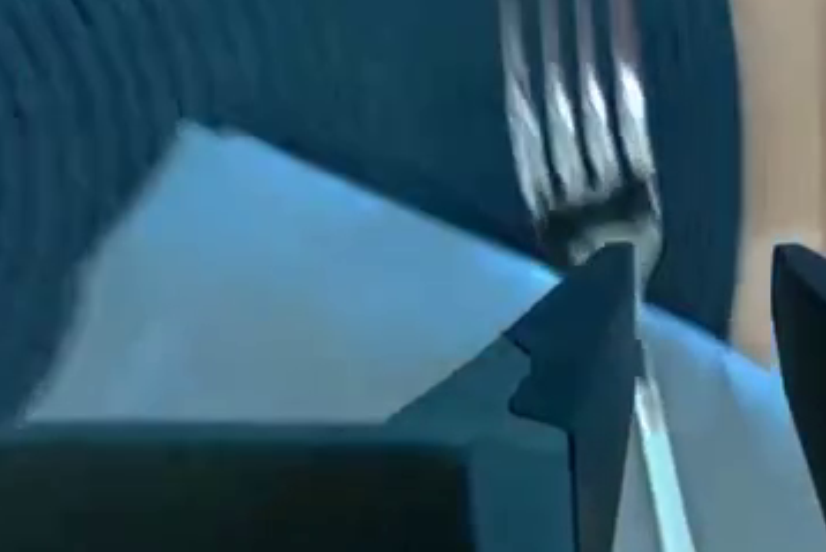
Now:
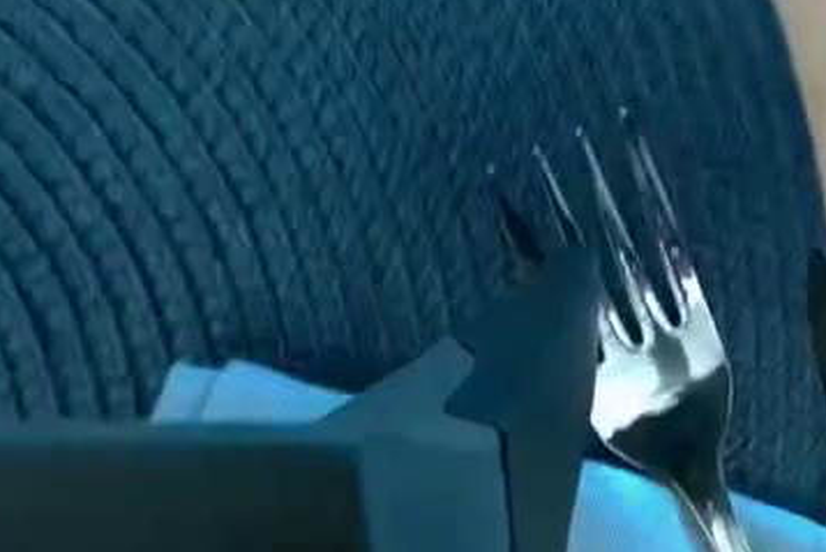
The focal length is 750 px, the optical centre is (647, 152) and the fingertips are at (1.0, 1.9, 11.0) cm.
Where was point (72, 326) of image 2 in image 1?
[78, 93]
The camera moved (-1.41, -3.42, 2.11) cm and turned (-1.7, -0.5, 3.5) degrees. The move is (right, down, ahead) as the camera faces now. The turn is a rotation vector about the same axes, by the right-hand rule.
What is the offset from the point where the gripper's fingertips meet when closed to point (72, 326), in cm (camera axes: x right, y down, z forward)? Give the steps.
Match in image 1: (78, 93)
Lens distortion: small
Without the rotation = (78, 93) rotated by (1.7, 0.5, -3.5) degrees = (84, 106)
Disparity in y = 106 − 326 = -220 px
Pixels from centre = 106 − 152 = -46 px
Depth = (focal length × move down − pixels from centre × move ahead) / disparity = (750 × (-3.42) − (-46) × 2.11) / (-220) = (-2565 − (-97.06)) / (-220) = -2467.94 / (-220) = 11.2 cm
Right of the camera = (x − centre x) × depth / focal length = (72 − 647) × 11.2 / 750 = -8.6 cm
Down from the camera = (y − centre y) × depth / focal length = (326 − 152) × 11.2 / 750 = 2.6 cm
From the fingertips = (right, down, depth) − fingertips = (-8.6, 2.6, 11.2) − (1.0, 1.9, 11.0) = (-9.6, 0.7, 0.2) cm
Would the fingertips close on that exact spot? no
